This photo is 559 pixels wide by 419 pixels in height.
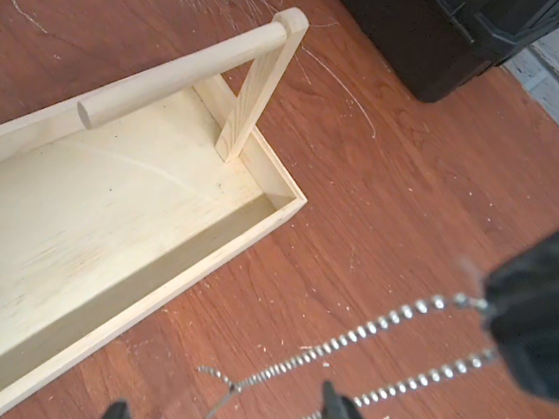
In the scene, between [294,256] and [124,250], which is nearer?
[124,250]

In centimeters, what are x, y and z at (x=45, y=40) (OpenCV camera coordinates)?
(-19.9, -13.4, 37.7)

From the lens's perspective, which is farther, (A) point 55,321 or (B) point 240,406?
(B) point 240,406

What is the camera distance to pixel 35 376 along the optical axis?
10.45 inches

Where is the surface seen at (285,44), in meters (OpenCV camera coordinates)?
(0.003, -0.096, 0.289)

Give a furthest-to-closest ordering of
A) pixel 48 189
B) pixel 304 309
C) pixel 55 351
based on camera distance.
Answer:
pixel 304 309 → pixel 48 189 → pixel 55 351

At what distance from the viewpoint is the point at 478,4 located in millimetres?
423

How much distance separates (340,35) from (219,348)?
340mm

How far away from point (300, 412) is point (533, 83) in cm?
52.7

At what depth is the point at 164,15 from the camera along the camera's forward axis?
437 mm

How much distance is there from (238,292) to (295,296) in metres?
0.046

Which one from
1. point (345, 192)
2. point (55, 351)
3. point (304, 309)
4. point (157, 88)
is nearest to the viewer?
point (157, 88)

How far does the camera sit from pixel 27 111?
1.152 feet

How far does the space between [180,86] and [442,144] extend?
1.154 feet

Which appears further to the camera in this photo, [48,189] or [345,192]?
[345,192]

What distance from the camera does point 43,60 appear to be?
37.0cm

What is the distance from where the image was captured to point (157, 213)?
362 millimetres

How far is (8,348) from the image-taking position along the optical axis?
294mm

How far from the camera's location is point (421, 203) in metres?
0.472

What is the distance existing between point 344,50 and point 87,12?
267 millimetres

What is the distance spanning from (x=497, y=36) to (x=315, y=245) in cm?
23.5

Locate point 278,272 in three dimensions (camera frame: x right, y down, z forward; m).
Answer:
(-0.003, 0.044, 0.387)

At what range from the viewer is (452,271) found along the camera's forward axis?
1.499 ft
